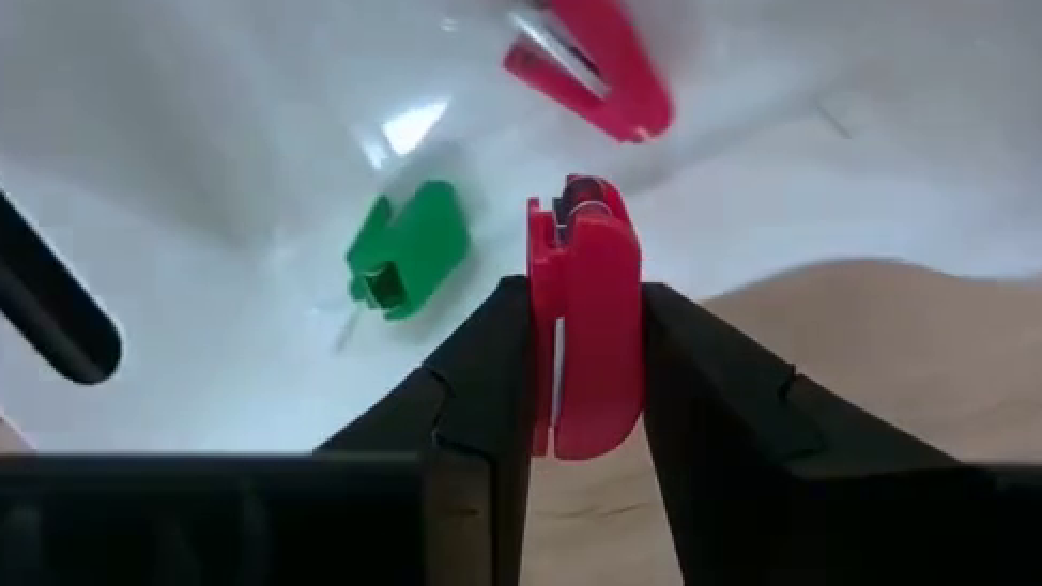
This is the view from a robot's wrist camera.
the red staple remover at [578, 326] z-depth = 9 centimeters
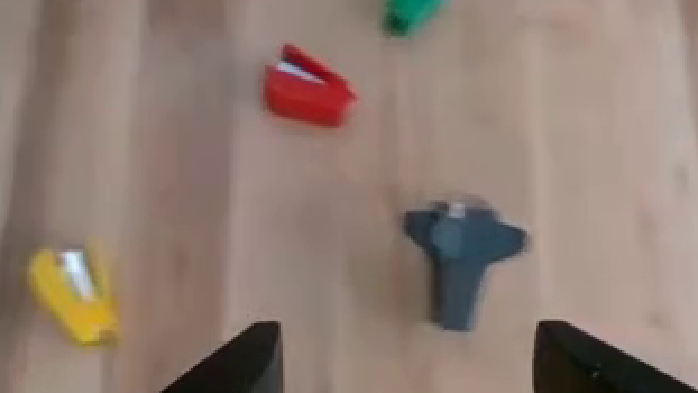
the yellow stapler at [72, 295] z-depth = 26 centimeters
